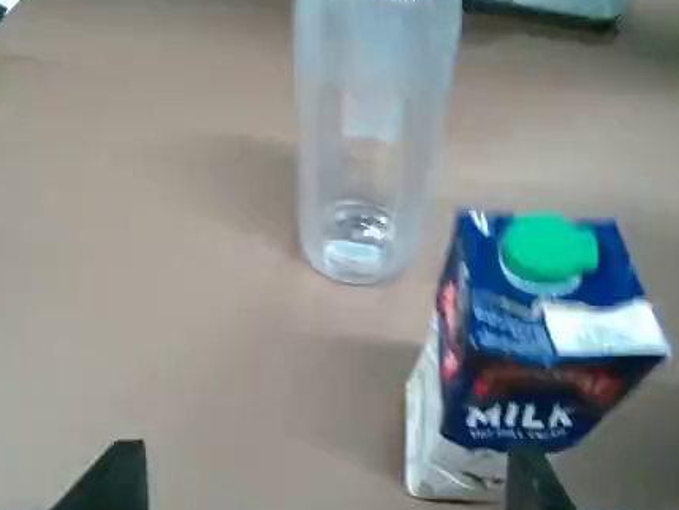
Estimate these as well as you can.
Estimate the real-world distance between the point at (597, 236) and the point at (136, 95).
47.1 centimetres
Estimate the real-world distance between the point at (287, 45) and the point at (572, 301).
49.4 centimetres
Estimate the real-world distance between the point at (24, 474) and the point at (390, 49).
32.2 centimetres
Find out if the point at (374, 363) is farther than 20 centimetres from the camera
yes
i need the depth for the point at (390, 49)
29.7 centimetres
